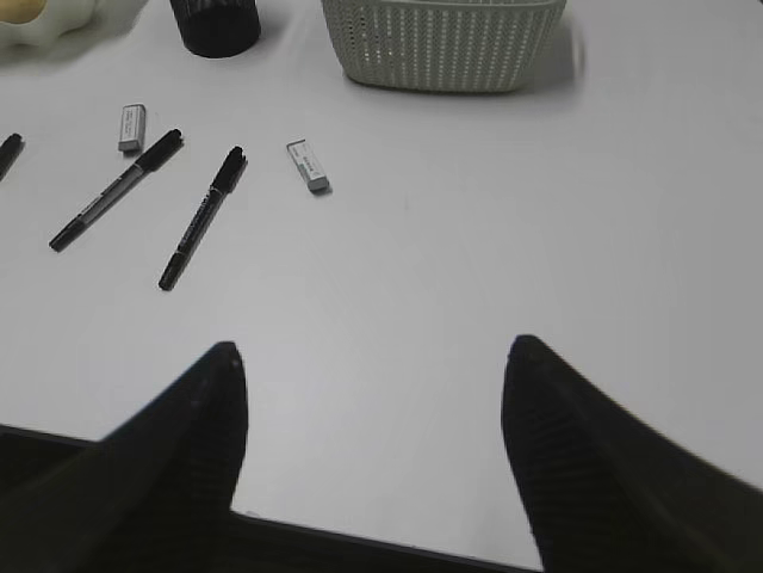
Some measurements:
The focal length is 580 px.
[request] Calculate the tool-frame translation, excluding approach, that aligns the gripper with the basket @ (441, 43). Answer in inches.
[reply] right: 2.3; up: 1.6
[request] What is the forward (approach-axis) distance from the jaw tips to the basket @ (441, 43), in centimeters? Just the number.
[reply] 40.5
